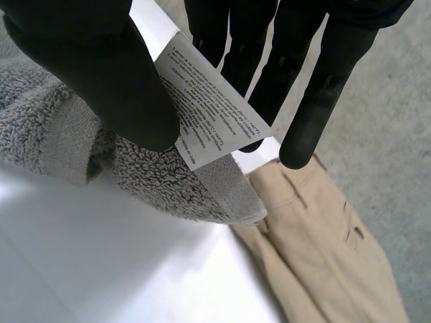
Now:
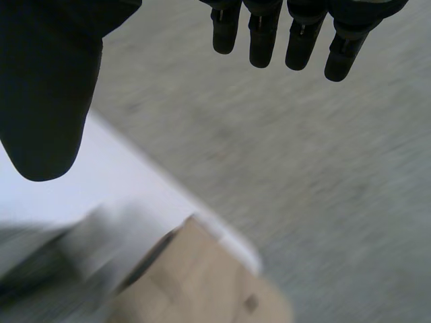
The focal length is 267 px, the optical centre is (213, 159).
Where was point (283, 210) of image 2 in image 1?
[379, 175]
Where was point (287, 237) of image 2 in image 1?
[377, 205]
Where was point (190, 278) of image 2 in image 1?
[305, 185]
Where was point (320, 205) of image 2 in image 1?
[427, 176]
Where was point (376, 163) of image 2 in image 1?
out of view
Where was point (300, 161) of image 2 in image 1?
[411, 123]
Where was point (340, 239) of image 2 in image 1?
out of view
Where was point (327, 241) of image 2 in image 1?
[427, 218]
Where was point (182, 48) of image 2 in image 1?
out of view
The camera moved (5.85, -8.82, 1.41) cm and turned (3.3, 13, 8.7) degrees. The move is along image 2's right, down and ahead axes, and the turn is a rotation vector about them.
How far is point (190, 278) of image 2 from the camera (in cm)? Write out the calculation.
Match in image 1: (305, 185)
Lens distortion: small
Without the rotation = (305, 185) rotated by (-3.3, -13, -8.7) degrees = (245, 190)
Parallax in y = 190 − 278 = -88 px
Pixels from centre = 190 − 159 = 31 px
Depth = (focal length × move down − pixels from centre × move ahead) / parallax = (267 × (-8.82) − 31 × 1.41) / (-88) = (-2354.94 − 43.71) / (-88) = -2398.65 / (-88) = 27.3 cm
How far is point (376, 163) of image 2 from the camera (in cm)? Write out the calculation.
Match in image 1: out of view, so can't triangulate
Estimated depth ≈ 52.5 cm
